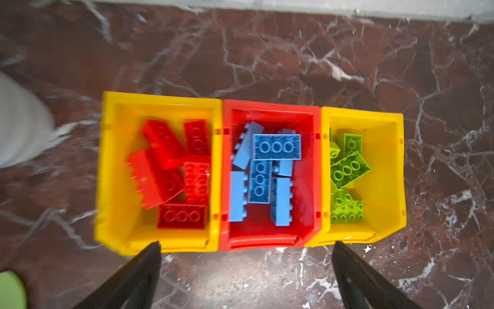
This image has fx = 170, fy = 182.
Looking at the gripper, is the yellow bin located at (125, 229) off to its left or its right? left
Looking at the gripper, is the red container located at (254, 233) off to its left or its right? right
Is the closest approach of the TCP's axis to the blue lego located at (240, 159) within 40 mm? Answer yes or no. yes
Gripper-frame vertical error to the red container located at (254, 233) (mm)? 110 mm down
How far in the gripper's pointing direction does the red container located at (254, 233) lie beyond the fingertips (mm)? ~106 mm
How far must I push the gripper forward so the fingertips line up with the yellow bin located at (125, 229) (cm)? ~8.8 cm
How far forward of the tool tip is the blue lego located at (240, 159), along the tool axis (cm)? ~15.3 cm
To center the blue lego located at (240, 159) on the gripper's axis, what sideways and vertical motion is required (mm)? 5 mm left; 28 mm down
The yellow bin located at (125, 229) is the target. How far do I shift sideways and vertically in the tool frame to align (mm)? 142 mm left; 80 mm down
